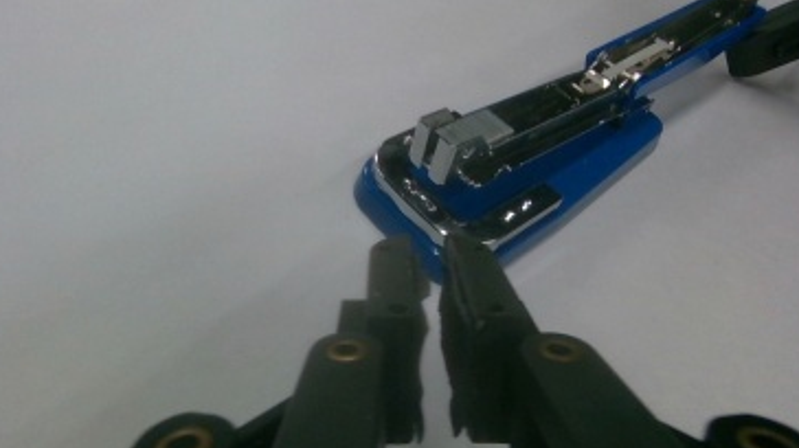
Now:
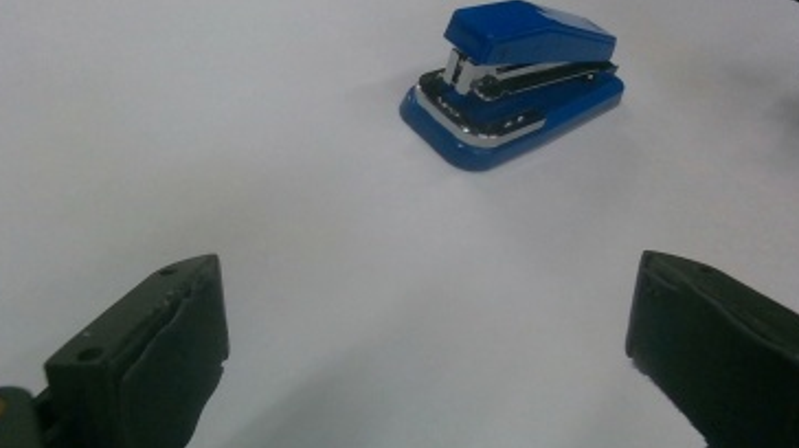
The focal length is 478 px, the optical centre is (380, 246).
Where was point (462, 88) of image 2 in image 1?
[437, 175]
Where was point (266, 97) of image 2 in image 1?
[163, 186]
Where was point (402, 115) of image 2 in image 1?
[357, 198]
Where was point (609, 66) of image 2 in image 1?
[643, 102]
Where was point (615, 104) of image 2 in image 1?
[652, 151]
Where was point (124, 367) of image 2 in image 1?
on the gripper
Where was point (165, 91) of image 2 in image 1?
[12, 189]
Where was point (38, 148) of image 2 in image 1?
out of view
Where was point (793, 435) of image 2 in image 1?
on the gripper
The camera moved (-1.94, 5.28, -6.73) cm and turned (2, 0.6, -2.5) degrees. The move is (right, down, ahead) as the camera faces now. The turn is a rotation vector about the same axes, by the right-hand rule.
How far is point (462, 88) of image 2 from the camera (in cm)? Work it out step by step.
In image 1: (437, 175)
Lens distortion: small
Without the rotation = (437, 175) rotated by (-2, -0.6, 2.5) degrees = (434, 194)
Parallax in y = 194 − 88 = 106 px
Pixels from centre = 194 − 246 = -52 px
Depth = (focal length × move down − pixels from centre × move ahead) ÷ parallax = (478 × 5.28 − (-52) × (-6.73)) ÷ 106 = (2523.84 − 349.96) ÷ 106 = 2173.88 ÷ 106 = 20.5 cm
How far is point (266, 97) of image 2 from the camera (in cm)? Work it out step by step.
In image 1: (163, 186)
Lens distortion: small
Without the rotation = (163, 186) rotated by (-2, -0.6, 2.5) degrees = (160, 193)
Parallax in x = 160 − 266 = -106 px
Pixels from centre = 160 − 380 = -220 px
Depth = (focal length × move right − pixels from centre × move ahead) ÷ parallax = (478 × (-1.94) − (-220) × (-6.73)) ÷ (-106) = (-927.32 − 1480.6) ÷ (-106) = -2407.92 ÷ (-106) = 22.7 cm
